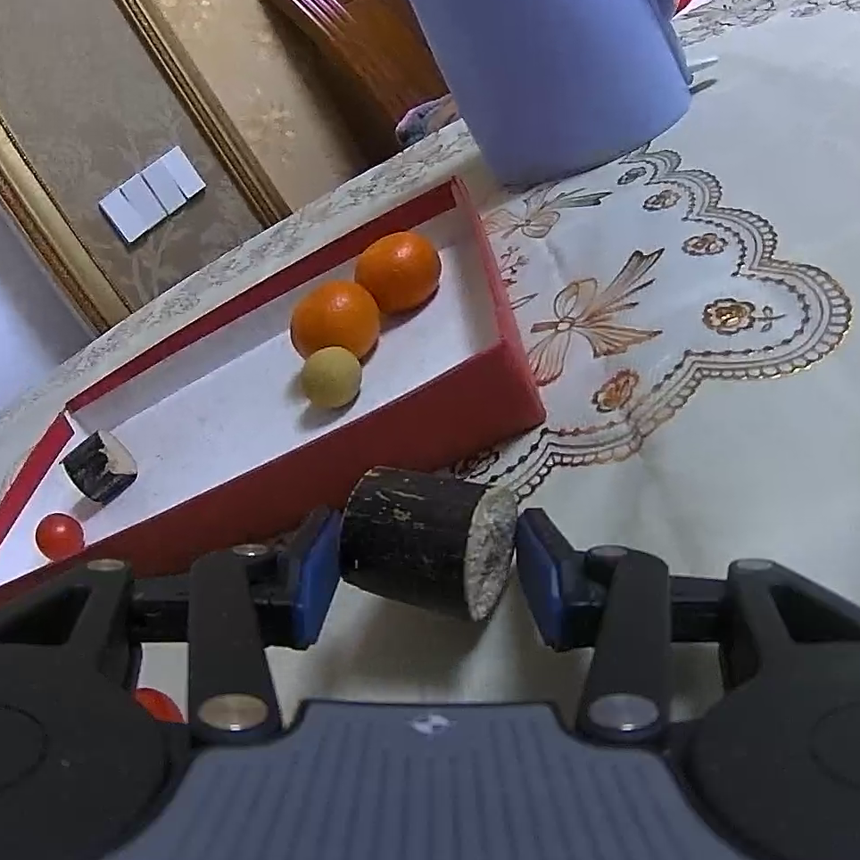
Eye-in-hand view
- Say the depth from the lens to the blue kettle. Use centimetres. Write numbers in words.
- Thirty-five centimetres
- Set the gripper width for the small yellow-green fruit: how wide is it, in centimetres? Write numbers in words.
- Three centimetres
